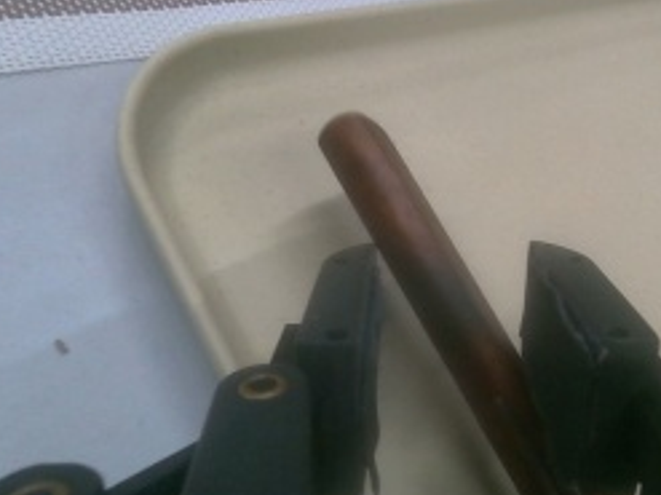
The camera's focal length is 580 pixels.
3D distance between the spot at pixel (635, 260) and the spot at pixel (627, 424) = 9.2 cm
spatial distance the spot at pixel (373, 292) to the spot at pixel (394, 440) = 3.7 cm
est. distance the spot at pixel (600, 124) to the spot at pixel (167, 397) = 14.5 cm
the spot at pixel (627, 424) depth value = 7.0 cm
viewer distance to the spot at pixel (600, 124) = 17.1 cm
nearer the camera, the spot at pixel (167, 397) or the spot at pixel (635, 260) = the spot at pixel (167, 397)
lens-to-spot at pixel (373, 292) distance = 8.5 cm
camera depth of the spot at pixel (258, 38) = 13.8 cm
